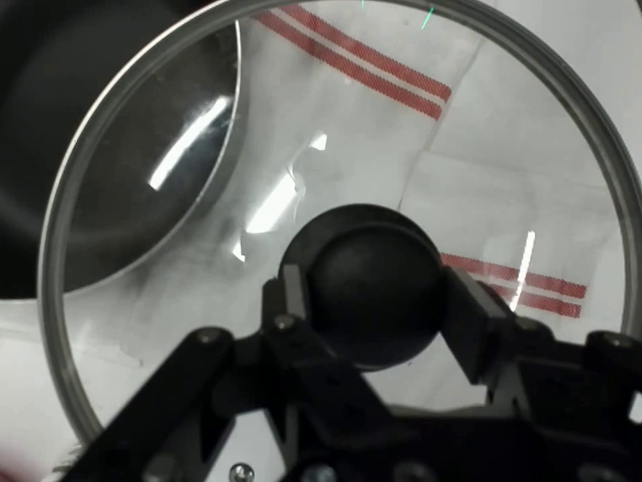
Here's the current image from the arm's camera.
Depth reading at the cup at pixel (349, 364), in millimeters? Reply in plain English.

I can't tell, because I don't see any cup.

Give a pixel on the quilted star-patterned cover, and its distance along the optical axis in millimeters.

I can't see the quilted star-patterned cover here.

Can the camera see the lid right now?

Yes

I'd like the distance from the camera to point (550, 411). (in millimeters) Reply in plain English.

The z-distance from the camera to point (550, 411) is 93 millimeters.

